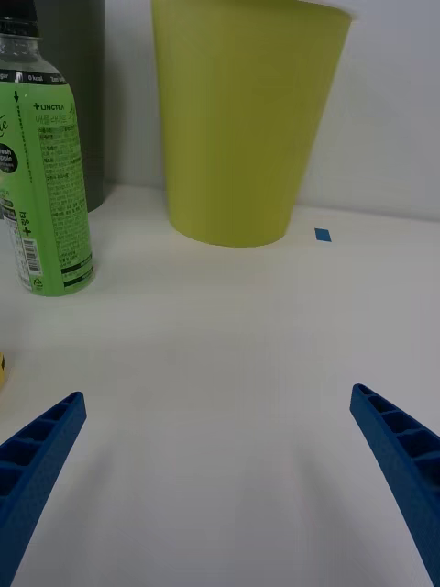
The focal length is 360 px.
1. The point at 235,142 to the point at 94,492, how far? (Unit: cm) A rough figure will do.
31 cm
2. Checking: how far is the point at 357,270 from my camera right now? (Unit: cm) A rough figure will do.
40 cm
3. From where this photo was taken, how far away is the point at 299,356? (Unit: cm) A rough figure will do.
28 cm
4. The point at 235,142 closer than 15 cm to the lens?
nope
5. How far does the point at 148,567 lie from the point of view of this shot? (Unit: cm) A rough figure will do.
16 cm
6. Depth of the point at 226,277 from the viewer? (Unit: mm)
361 mm
